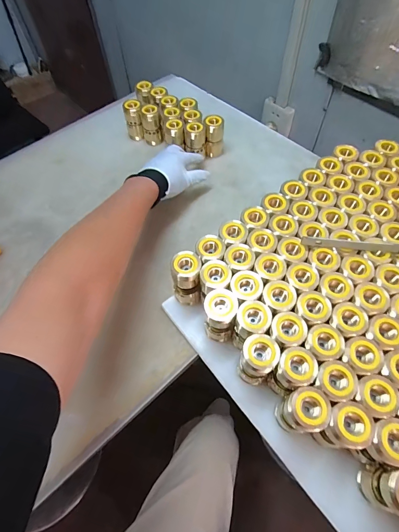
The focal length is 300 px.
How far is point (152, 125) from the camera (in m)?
0.643
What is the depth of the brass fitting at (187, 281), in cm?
43.6
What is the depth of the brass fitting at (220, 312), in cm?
40.5
